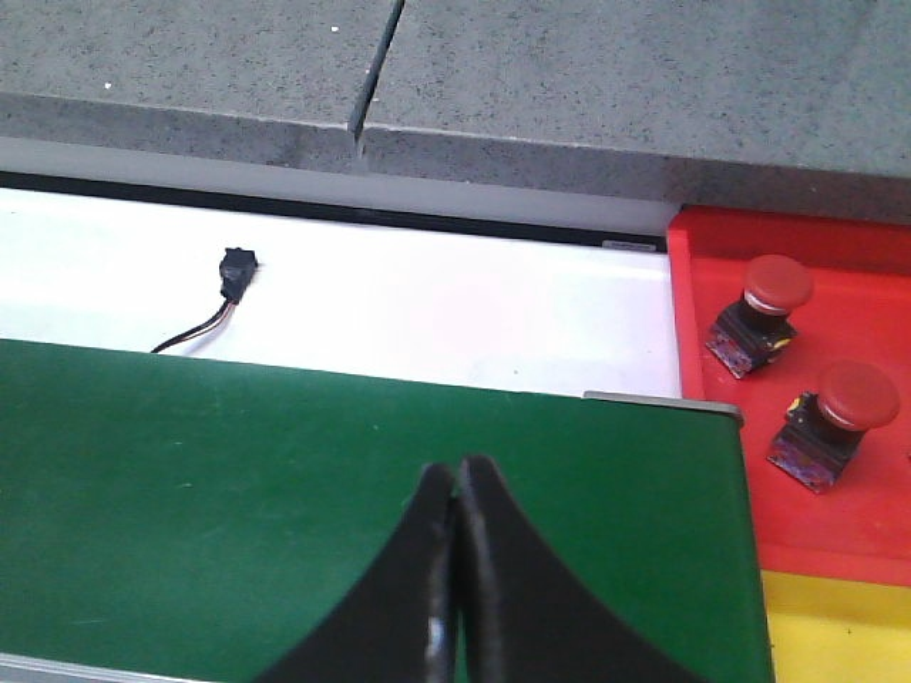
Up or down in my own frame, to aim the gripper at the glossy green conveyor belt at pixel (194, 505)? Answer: Down
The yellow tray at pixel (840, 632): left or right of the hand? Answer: Right
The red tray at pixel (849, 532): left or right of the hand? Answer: Right
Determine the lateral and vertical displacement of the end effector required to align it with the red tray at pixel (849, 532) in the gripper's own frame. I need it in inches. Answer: 8.3 inches to the right, then 6.6 inches down
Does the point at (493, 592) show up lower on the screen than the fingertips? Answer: Yes
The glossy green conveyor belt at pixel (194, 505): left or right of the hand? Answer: Left
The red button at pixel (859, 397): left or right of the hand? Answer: Right
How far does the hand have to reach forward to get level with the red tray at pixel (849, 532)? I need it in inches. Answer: Roughly 8.8 inches
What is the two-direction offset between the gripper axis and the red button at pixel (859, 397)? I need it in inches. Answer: 7.7 inches to the right, then 3.3 inches down
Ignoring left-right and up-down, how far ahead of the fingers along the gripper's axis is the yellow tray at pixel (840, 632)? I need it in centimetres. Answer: Roughly 18.0 centimetres
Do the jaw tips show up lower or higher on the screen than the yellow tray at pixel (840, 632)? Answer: Higher
